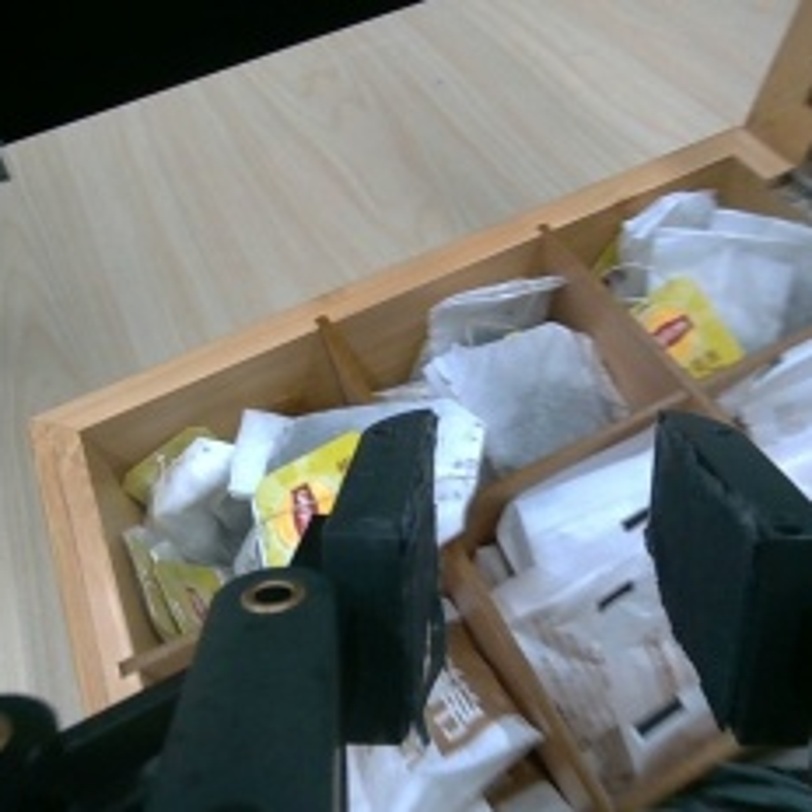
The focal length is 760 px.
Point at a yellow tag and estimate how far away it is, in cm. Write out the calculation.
Position in the image: (295, 491)
Endpoints: (259, 540), (345, 434)
Size in the image = √((345 - 259)² + (540 - 434)²) = 136 px
Actual size ≈ 2.9 cm
Depth = focal length · actual size / size in the image = 760 · 2.9 / 136 = 16.2 cm
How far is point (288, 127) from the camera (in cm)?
39.7
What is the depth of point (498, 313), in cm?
21.0
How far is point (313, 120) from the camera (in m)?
0.400
